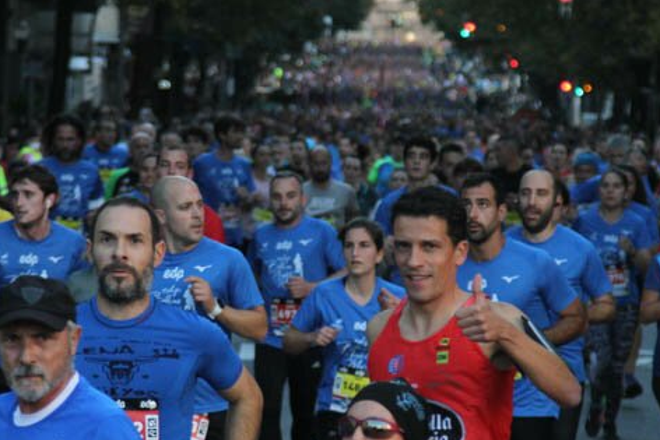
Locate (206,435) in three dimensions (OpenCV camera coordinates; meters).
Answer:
(-0.49, 0.85, 15.38)

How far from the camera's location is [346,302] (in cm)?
1763

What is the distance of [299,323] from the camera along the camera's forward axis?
17.1m

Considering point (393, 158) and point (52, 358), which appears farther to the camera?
point (393, 158)

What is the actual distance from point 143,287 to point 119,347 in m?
0.22

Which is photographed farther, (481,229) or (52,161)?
(52,161)

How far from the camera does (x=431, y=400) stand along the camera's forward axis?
37.0ft

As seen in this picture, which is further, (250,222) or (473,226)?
(250,222)

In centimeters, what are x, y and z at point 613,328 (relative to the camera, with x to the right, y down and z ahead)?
(178, 68, 2459)

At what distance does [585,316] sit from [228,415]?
322 centimetres

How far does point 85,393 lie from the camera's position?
9.30 meters

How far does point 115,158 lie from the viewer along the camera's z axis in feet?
120

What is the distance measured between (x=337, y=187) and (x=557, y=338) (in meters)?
14.9

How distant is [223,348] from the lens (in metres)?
12.1

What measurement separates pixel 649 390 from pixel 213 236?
8.79 meters

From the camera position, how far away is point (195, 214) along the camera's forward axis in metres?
16.1

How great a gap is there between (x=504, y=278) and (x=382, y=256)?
2862mm

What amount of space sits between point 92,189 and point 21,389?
66.6 ft

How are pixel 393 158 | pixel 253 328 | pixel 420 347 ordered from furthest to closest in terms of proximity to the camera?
pixel 393 158 → pixel 253 328 → pixel 420 347

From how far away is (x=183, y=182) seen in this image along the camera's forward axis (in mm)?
16261

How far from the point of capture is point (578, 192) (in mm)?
33739

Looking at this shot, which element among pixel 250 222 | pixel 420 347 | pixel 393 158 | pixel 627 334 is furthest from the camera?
pixel 393 158

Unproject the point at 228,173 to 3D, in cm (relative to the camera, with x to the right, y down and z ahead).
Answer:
(-88, -40, 3385)
